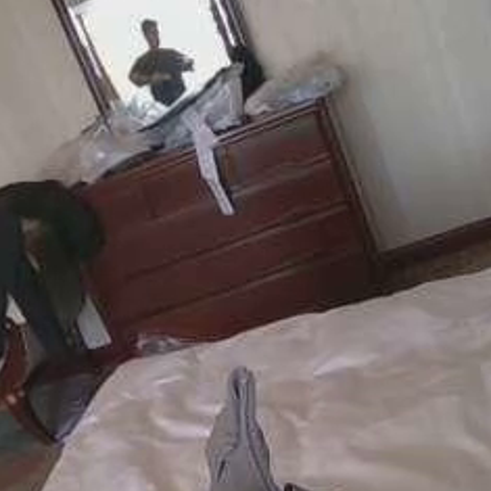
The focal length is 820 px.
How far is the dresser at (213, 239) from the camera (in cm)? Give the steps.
Actual span ≈ 113.4 cm
Opposite edges: (90, 279), (357, 194)
Span in the image = √((357 − 90)² + (279 − 194)²) = 280 px
Depth = focal length × actual span ÷ span in the image = 820 × 113.4 ÷ 280 = 332.1 cm
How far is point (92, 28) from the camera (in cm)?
340.8
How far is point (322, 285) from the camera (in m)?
3.25
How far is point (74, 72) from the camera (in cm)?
353.9
